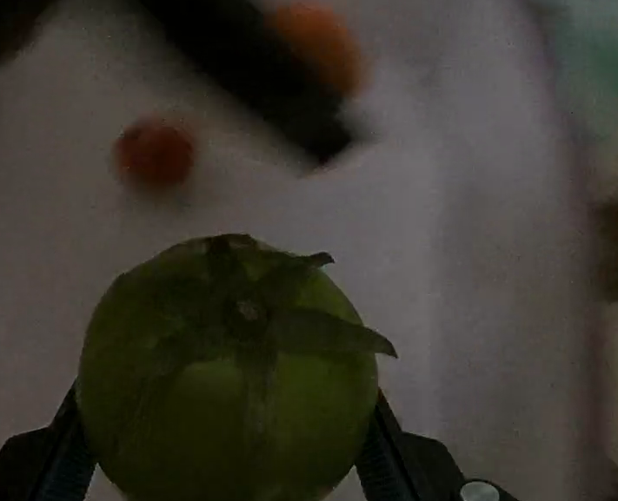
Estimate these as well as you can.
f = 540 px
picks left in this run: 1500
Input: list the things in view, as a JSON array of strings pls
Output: ["green tomato-like fruit", "small red round object", "orange round object", "long black object", "gripper fingers", "pale surface"]
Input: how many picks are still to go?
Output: 1500 picks
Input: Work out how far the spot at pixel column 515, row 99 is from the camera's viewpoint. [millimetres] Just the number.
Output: 242
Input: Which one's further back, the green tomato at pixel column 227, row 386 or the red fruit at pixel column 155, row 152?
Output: red fruit
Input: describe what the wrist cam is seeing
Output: A dim, blurry view of a green tomato-like fruit with leafy sepals between dark gripper fingers, with a small red round thing, an orange round thing and a long black object on a pale surface behind it.
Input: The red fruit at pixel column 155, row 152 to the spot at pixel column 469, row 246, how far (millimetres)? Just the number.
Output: 166
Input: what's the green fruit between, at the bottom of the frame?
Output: the gripper's two dark fingers
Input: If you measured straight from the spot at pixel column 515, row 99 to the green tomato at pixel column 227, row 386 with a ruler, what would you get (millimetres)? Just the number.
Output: 220
